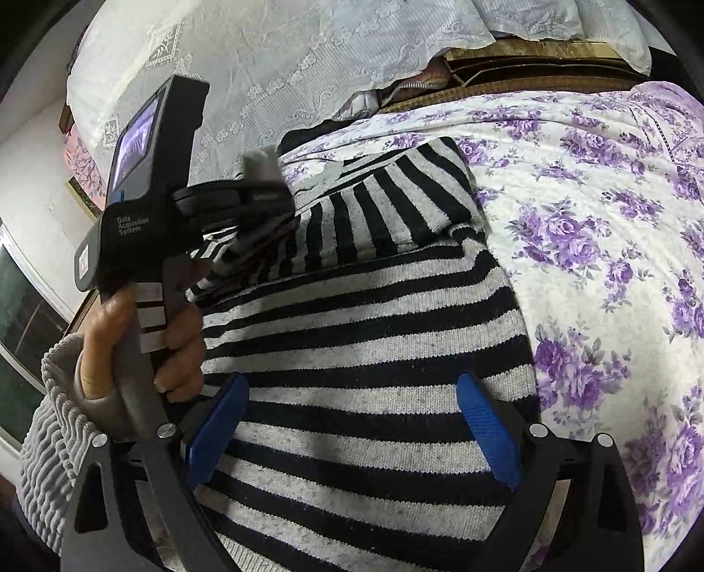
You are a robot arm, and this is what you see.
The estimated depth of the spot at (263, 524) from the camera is 10.2 cm.
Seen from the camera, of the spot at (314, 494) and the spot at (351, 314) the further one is the spot at (351, 314).
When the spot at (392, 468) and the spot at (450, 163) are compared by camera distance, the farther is the spot at (450, 163).
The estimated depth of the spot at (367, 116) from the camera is 52.4 cm.
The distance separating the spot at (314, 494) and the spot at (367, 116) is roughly 67.0 cm.
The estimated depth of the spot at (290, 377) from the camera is 15.9 cm.
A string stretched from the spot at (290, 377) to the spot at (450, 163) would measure 22.4 cm.
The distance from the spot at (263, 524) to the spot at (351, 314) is 13.9 cm.
